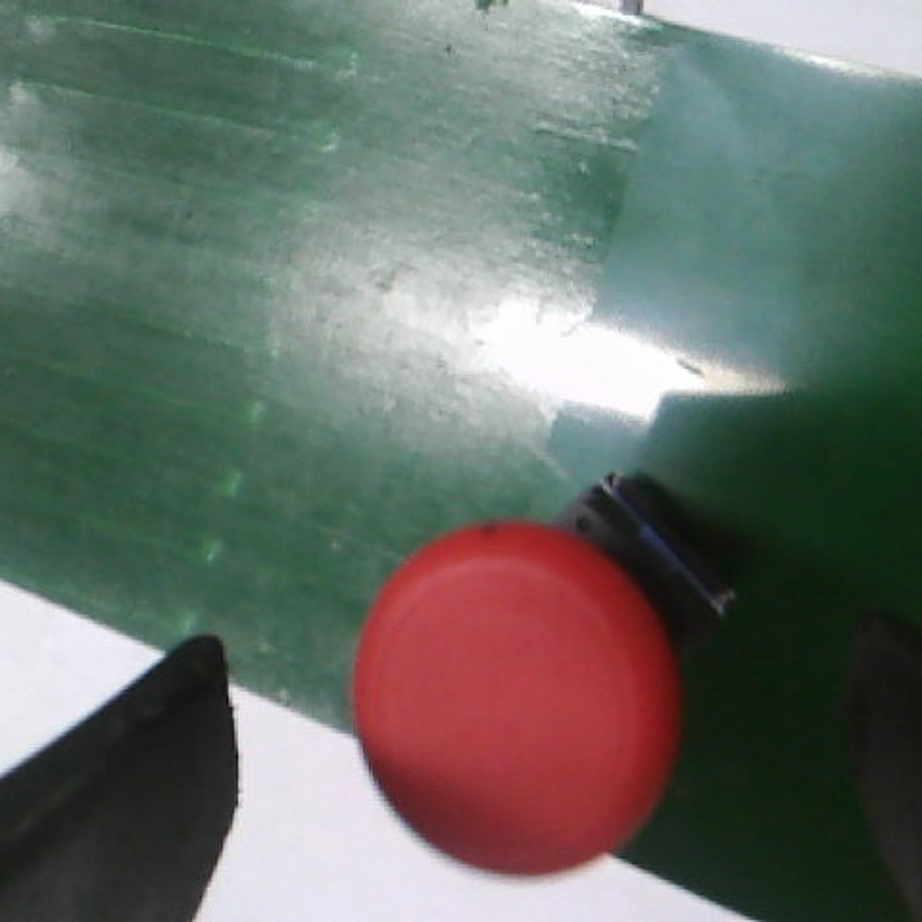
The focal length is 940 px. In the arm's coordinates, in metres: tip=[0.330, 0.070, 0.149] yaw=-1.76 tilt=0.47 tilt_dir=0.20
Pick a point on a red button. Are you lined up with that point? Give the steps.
Red button: at (517, 682)
Going straight down, the gripper lands at: (554, 698)
Offset right in the picture ≈ -0.002 m
Offset up in the picture ≈ 0.005 m
Picture right, in the arm's axes = (cos(yaw), sin(yaw)) = (cos(-1.76), sin(-1.76)) = (-0.188, -0.982)
Picture up, in the arm's axes = (-sin(yaw), cos(yaw)) = (0.982, -0.188)
Move = offset right · picture right + offset up · picture up = -0.002 · (-0.188, -0.982) + 0.005 · (0.982, -0.188) = (0.005, 0.001) m
New position = tip + move = (0.330, 0.070) + (0.005, 0.001) = (0.335, 0.071) m
Distance to move = √(0.005² + 0.001²) = 0.005 m
Lined up (within 0.02 m)? 0.005 < 0.02, so yes
